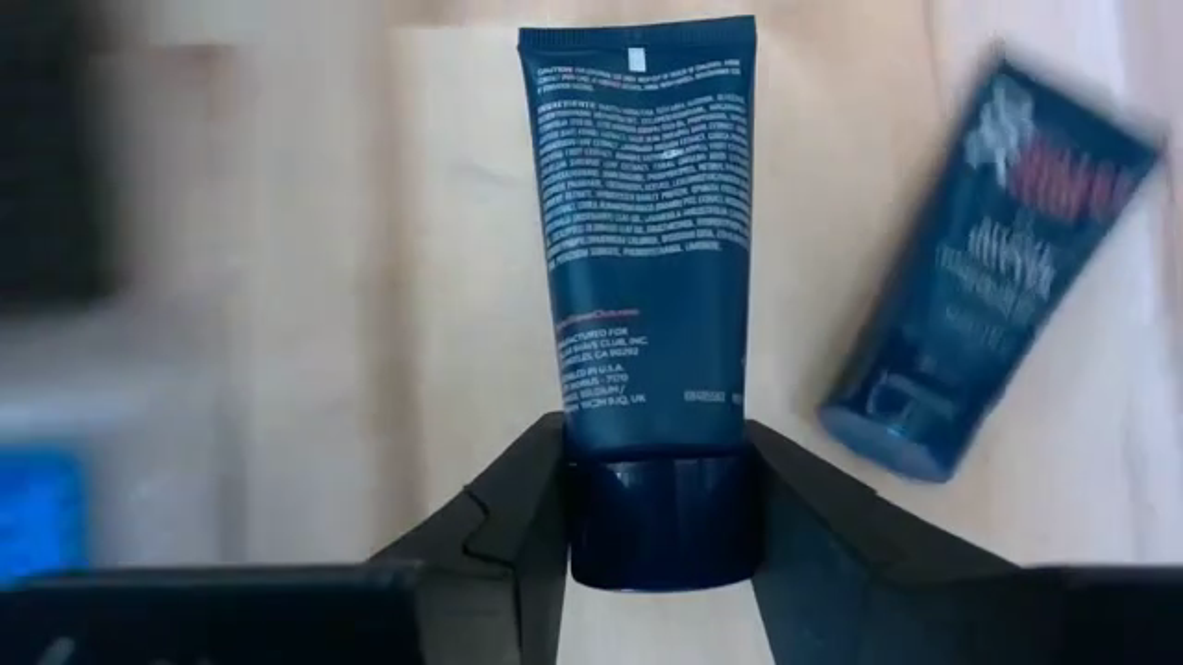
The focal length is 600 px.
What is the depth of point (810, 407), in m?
0.13
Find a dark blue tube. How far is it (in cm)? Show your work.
Position in the image: (638, 222)
Opposite edges: (551, 312), (746, 302)
Size in the image = √((746 - 551)² + (312 - 302)²) = 195 px
Actual size ≈ 3.0 cm
Distance from the camera = focal length × actual size / size in the image = 600 × 3.0 / 195 = 9.2 cm
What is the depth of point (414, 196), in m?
0.14
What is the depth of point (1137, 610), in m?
0.04
